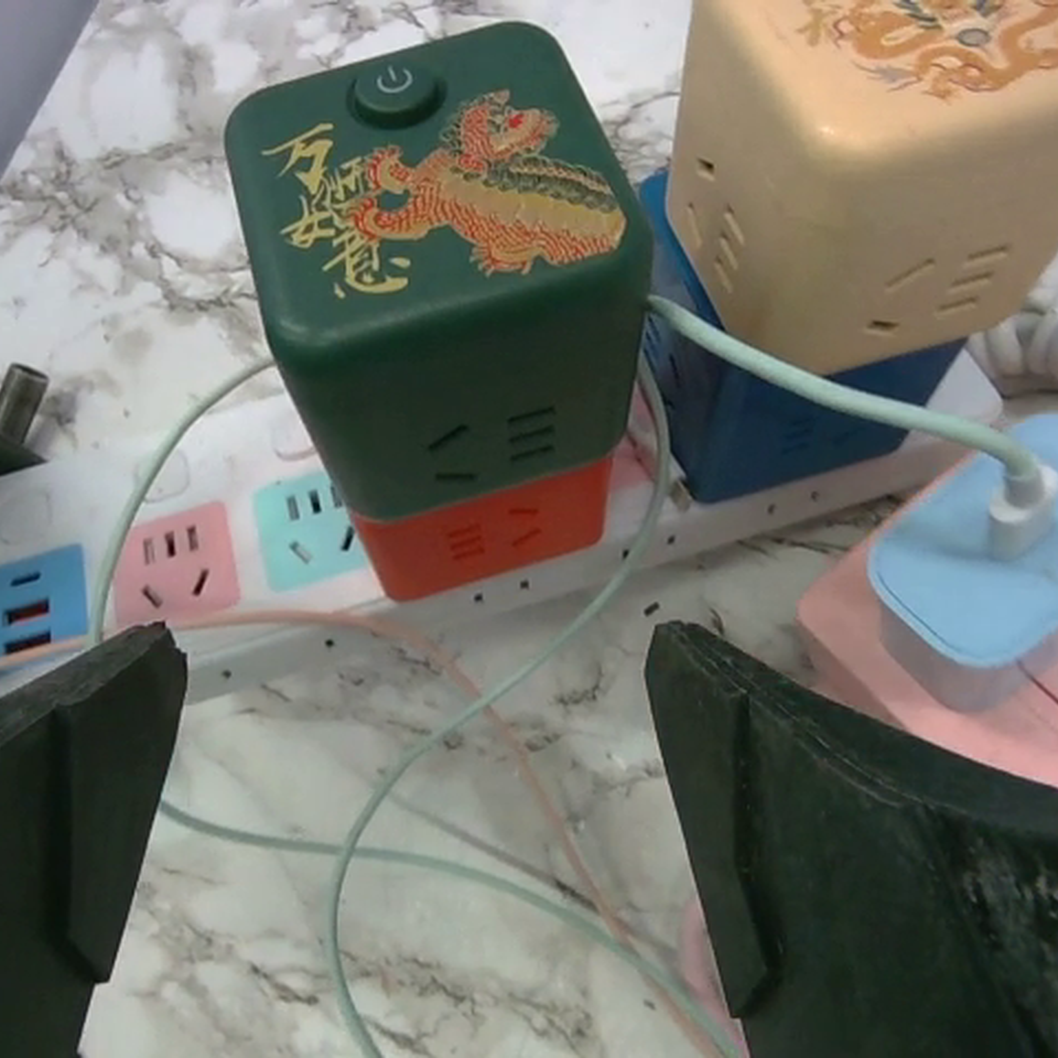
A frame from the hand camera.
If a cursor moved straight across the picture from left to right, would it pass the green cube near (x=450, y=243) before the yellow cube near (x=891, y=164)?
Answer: Yes
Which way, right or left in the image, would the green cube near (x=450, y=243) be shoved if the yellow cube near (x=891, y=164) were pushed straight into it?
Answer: Left
